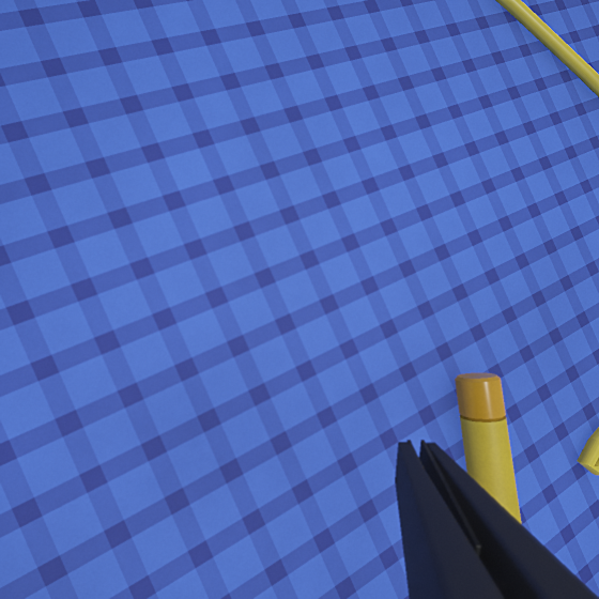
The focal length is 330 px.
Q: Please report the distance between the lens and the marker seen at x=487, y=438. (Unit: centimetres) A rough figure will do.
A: 10cm.
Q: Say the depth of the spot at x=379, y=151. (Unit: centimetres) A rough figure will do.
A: 12cm.
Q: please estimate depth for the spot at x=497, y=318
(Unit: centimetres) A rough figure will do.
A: 12cm.
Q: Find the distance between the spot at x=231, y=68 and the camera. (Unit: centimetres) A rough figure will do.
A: 11cm.
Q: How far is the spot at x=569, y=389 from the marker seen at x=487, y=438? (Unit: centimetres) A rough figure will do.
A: 5cm.
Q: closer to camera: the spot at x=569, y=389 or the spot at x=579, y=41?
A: The spot at x=569, y=389.
